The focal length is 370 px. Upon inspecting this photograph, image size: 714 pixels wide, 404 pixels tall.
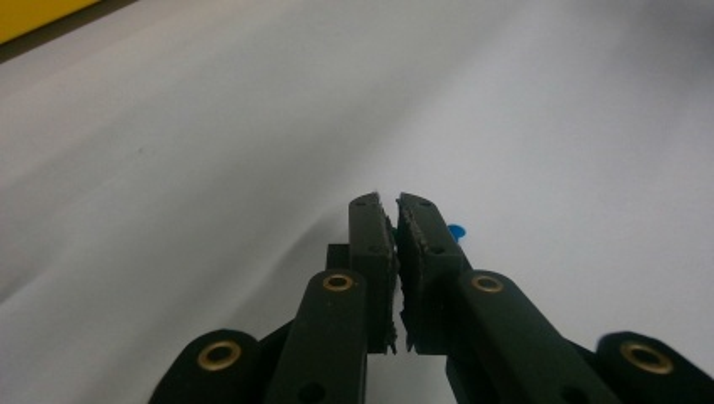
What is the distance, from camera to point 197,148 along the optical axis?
0.418 feet

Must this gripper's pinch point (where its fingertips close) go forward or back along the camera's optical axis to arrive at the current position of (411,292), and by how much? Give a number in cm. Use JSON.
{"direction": "back", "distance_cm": 3.3}

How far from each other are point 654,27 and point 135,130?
0.873 feet

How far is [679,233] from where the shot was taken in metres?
0.139

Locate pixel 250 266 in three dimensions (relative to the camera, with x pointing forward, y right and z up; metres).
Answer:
(0.111, -0.032, -0.020)

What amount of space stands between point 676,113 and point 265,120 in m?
0.189

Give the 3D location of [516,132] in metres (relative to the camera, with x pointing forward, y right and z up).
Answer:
(0.152, 0.066, 0.029)

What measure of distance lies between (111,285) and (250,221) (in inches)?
1.65

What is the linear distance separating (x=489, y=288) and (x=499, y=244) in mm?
62

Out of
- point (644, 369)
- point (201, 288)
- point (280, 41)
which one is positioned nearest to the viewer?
point (644, 369)

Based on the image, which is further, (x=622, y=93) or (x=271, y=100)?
(x=622, y=93)

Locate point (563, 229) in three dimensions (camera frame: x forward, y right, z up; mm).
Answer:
(133, 75, -10)

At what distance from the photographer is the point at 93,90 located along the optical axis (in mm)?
133

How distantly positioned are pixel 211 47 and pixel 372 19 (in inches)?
2.97

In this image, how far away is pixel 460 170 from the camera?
0.139 metres

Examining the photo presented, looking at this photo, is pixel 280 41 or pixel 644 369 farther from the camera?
pixel 280 41

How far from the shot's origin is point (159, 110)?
0.133 meters

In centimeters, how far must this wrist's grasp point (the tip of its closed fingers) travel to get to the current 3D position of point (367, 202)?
2.1

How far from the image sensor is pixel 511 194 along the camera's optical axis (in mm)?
137

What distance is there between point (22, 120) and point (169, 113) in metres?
0.046

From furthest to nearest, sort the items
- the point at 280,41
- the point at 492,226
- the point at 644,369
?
the point at 280,41, the point at 492,226, the point at 644,369

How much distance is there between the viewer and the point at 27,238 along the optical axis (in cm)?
10.6

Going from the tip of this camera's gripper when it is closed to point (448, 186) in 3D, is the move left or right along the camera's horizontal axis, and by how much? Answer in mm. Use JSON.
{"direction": "right", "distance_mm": 24}

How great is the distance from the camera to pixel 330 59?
0.157m

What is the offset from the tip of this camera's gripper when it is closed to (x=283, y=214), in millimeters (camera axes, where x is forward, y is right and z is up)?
(7, -34, 3)

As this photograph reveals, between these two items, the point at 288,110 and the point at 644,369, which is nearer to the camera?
the point at 644,369

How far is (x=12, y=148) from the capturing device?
0.118 m
